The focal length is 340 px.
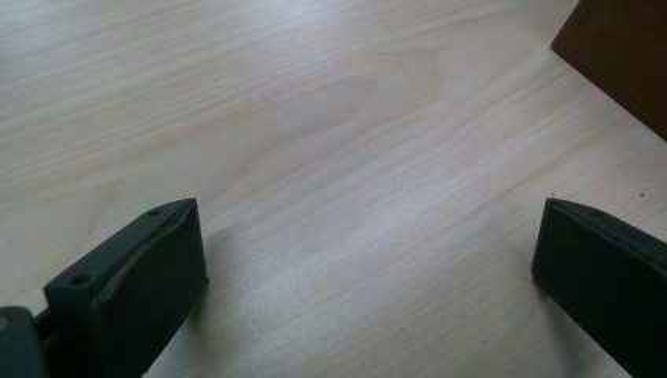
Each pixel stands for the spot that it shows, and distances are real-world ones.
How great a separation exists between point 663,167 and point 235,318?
5.60 inches

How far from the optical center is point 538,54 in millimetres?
135

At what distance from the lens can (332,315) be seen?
92mm

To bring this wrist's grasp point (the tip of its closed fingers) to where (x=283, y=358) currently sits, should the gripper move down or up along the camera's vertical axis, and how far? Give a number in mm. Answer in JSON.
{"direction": "down", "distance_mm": 37}

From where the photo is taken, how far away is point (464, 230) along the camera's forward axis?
0.102 meters

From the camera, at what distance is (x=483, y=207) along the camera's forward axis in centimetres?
10.6

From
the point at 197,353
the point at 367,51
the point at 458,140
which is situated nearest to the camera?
the point at 197,353

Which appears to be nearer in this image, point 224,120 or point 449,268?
point 449,268

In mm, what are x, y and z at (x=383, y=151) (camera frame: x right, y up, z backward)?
(17, 12, -115)

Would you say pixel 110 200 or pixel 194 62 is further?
pixel 194 62

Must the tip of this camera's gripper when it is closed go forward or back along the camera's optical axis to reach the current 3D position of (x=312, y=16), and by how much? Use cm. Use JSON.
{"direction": "forward", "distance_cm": 3.4}

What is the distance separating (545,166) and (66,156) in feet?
0.528

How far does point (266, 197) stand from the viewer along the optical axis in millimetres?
108

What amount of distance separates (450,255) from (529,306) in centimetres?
2.4

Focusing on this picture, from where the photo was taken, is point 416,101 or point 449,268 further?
point 416,101

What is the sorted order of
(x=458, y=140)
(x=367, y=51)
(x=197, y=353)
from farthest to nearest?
(x=367, y=51)
(x=458, y=140)
(x=197, y=353)

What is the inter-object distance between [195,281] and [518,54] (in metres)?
0.142

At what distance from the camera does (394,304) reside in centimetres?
9.3

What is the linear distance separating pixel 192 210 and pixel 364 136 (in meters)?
0.064

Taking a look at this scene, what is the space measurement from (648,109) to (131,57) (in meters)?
0.191

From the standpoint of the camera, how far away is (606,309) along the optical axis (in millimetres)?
69

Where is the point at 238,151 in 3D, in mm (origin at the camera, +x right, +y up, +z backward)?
(-32, 12, -116)

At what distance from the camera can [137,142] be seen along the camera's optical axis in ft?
0.386

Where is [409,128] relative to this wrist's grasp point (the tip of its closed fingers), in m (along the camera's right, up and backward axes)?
(0.017, 0.028, -0.007)

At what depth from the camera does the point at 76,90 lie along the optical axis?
0.422 feet

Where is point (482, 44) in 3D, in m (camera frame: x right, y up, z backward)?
(0.061, 0.058, -0.138)

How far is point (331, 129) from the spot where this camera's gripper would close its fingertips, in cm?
3.0
